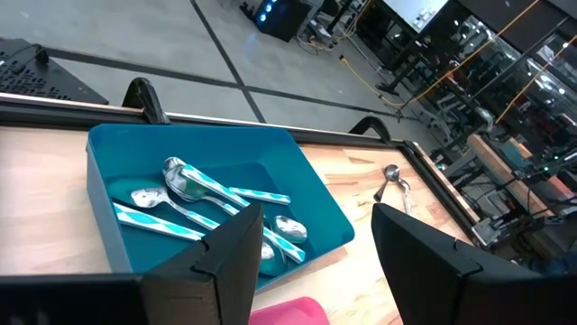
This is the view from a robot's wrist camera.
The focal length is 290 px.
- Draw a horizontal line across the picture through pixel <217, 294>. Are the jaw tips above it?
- Yes.
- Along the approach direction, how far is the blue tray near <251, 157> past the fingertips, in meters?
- About 0.307 m.
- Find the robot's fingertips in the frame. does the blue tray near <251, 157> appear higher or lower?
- The blue tray near <251, 157> is higher in the frame.
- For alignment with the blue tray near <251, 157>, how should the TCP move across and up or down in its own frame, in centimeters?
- The gripper should go 7.0 cm to the left and 7.9 cm down.
